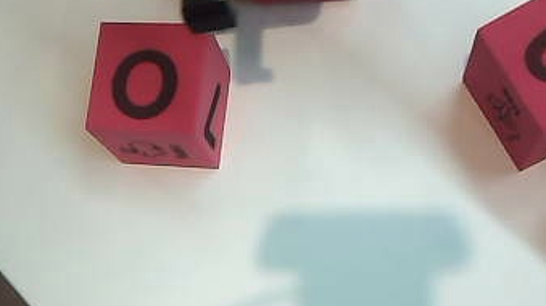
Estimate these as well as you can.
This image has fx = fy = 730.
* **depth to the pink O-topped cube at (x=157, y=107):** 315 millimetres.
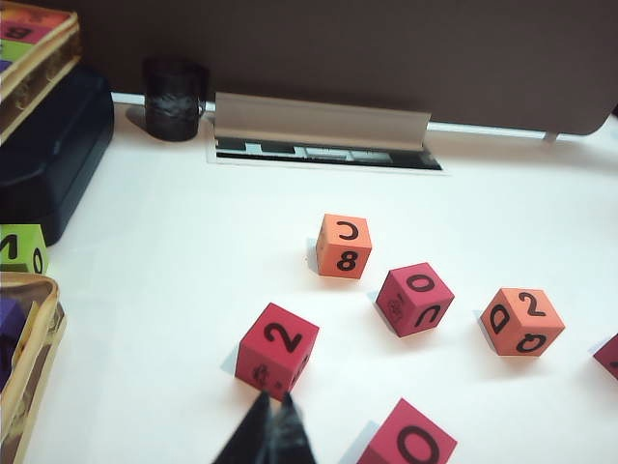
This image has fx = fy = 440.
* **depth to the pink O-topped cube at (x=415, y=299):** 428 millimetres.
